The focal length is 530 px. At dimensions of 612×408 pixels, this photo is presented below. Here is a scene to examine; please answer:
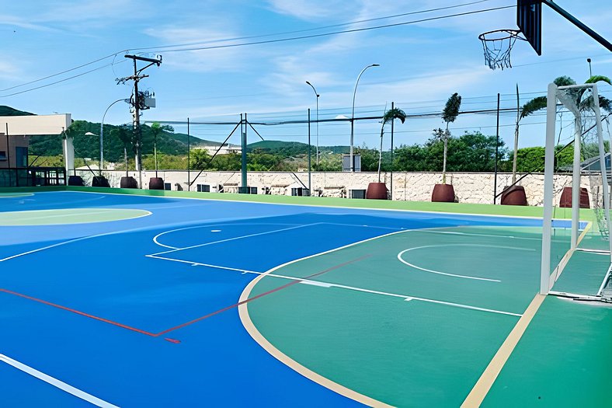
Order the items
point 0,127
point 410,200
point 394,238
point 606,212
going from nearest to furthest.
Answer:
1. point 606,212
2. point 394,238
3. point 410,200
4. point 0,127

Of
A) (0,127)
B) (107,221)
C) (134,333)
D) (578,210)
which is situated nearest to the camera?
(134,333)

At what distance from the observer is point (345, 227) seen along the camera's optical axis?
1405 centimetres

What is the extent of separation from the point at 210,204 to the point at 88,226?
26.6 feet

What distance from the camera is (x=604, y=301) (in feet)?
19.5

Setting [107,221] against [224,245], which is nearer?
[224,245]

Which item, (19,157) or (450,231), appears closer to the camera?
(450,231)

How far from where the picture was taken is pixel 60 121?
3384 cm

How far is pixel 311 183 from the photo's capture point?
2339 cm

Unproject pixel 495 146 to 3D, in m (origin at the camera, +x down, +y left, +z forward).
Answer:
(-1.97, -6.49, 18.14)

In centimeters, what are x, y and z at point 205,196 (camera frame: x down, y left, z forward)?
(-37, 481, 2525)

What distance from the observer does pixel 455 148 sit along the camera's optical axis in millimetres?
22781

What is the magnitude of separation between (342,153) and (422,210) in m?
5.81

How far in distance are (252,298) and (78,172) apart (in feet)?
98.9

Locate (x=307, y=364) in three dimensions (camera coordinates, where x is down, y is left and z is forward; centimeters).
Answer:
(133, -2, 438)

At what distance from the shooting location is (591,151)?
27.7 ft

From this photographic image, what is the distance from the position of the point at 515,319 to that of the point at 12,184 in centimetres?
3205

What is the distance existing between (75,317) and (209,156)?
74.5 ft

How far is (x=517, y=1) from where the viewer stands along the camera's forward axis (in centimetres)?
746

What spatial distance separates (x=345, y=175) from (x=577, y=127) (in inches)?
568

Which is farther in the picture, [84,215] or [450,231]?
[84,215]

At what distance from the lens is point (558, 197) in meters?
17.5

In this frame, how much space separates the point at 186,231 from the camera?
1330cm
